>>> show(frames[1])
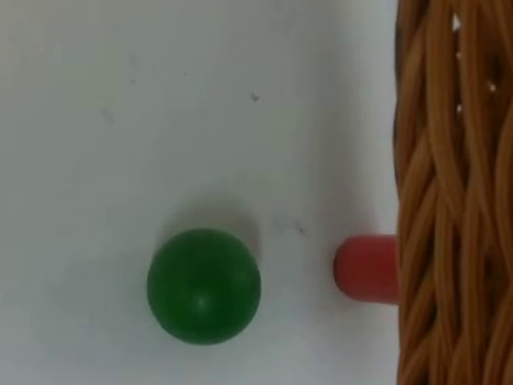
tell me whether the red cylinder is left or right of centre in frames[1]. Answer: right
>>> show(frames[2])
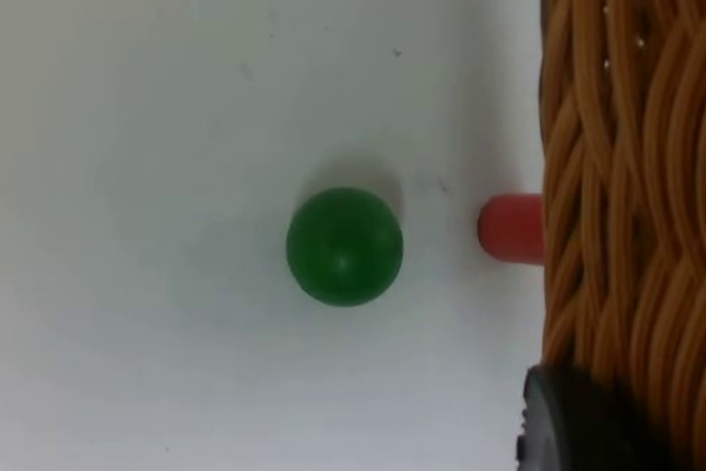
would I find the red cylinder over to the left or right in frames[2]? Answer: right
